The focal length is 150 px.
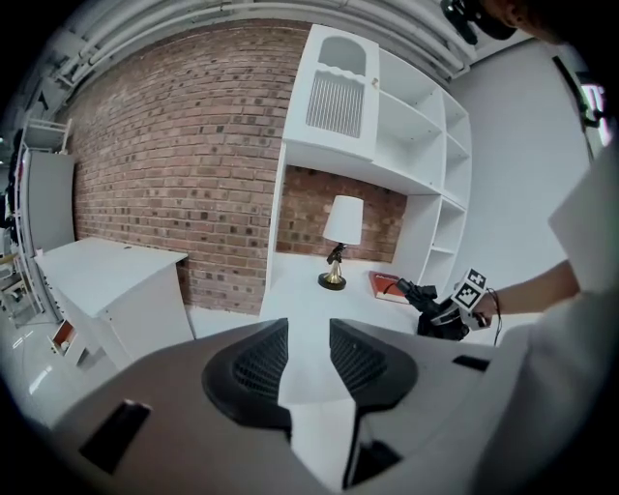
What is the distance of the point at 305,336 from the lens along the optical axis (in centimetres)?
34.4

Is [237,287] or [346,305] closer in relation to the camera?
[346,305]

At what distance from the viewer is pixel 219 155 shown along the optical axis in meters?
0.613

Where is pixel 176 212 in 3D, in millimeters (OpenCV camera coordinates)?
(-749, -195, 650)

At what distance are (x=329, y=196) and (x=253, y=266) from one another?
570mm

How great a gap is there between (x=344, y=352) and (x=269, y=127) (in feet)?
2.937

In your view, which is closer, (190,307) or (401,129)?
(401,129)

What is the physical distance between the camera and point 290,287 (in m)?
0.572

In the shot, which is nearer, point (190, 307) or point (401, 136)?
point (401, 136)

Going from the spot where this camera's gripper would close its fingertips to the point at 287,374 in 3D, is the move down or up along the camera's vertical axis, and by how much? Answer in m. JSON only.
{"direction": "down", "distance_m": 0.204}

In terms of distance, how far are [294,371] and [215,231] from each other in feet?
2.475

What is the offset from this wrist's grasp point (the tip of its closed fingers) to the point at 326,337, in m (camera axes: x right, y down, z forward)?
(0.038, 0.189, 0.240)

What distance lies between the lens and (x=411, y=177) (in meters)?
0.475

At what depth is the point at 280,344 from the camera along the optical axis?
8.8 cm

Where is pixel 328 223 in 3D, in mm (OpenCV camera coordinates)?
(76, -90, 568)

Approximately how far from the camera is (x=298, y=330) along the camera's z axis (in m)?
0.363

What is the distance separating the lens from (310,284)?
2.034ft

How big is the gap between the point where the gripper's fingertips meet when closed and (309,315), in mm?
357

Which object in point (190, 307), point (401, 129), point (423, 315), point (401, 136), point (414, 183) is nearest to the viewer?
point (423, 315)

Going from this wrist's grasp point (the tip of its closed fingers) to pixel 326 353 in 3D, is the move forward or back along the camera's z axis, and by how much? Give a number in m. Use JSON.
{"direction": "forward", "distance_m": 0.191}

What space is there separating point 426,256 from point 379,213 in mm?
364

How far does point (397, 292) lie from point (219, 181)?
101.2cm

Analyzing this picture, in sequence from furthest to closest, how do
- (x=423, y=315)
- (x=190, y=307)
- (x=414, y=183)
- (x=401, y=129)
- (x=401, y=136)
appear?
(x=190, y=307)
(x=401, y=136)
(x=401, y=129)
(x=414, y=183)
(x=423, y=315)

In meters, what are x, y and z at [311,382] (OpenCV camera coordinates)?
(0.006, 0.268, 0.227)

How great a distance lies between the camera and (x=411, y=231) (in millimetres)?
705

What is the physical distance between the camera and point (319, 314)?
438 mm

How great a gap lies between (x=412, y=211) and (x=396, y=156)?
0.327 m
